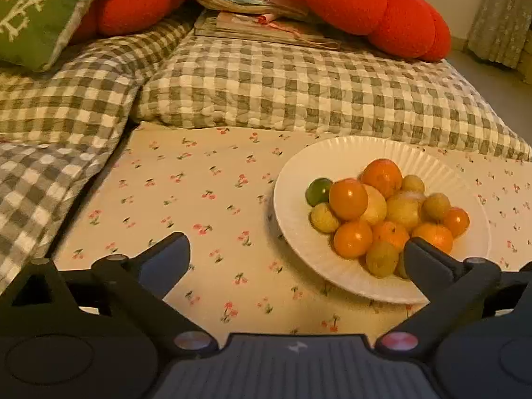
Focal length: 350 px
Tell me if the glossy orange-red round fruit near [348, 195] is wider than 5 centimetres. (yes/no) No.
If I drew a straight line from the glossy orange-red round fruit near [348, 195] to the green pillow near [25, 10], how long would it be? [cm] 46.2
How far back from the lens is the glossy orange-red round fruit near [348, 195]? [cm] 28.5
From the camera, how far is the green pillow? [cm] 33.1
What is the depth value of the white plate? [cm] 37.7
